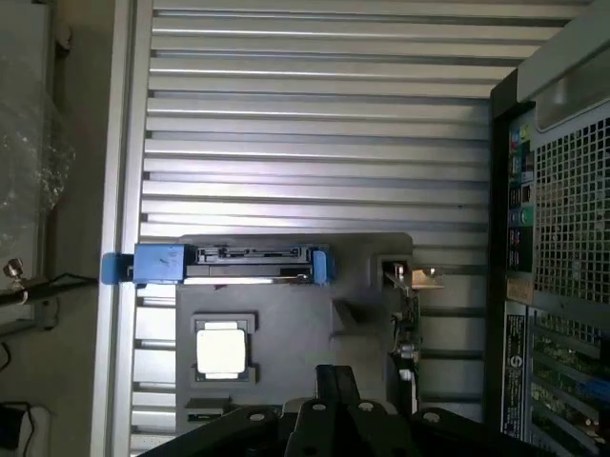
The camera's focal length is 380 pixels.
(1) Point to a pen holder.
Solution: The camera can't see the pen holder from here.
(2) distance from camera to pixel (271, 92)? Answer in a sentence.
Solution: Looking through the camera, pixel (271, 92) is about 36.2 centimeters away.
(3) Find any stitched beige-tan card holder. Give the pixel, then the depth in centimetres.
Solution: I don't see any stitched beige-tan card holder in this image.
